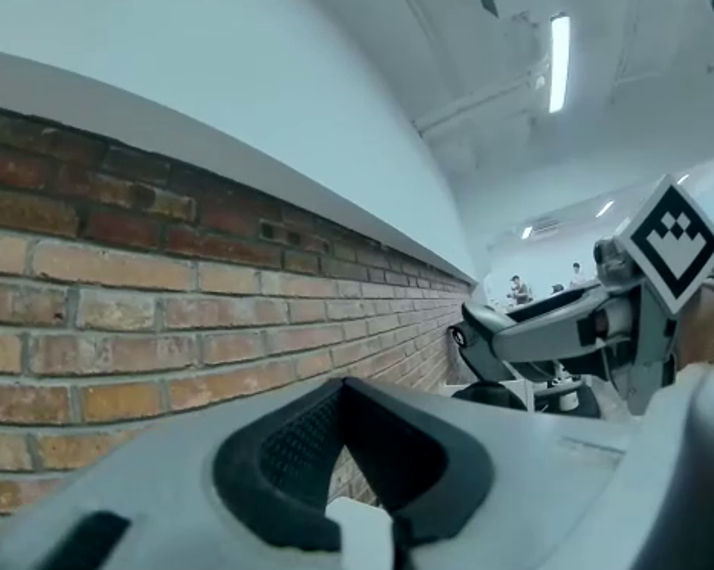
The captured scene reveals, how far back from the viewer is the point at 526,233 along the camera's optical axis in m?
4.428

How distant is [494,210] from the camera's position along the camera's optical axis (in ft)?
9.502

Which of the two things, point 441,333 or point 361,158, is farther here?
point 441,333

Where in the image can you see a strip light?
[558, 42]

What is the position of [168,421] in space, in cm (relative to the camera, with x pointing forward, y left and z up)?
(23.6, 25.3, -19.5)

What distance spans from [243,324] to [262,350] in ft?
0.197

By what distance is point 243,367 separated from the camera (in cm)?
35.6

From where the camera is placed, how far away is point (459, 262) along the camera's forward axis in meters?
1.750

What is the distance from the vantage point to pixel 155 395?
0.759ft

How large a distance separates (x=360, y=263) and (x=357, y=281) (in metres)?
0.072

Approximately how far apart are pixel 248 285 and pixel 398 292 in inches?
26.28

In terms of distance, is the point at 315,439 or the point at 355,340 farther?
the point at 355,340

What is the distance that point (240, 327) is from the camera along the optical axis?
367mm

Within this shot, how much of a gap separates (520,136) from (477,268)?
193.2 cm

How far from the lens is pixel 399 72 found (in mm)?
1540

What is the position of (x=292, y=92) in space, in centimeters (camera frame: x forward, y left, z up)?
(39.6, 13.3, 42.1)

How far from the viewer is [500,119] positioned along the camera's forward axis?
2.176 m
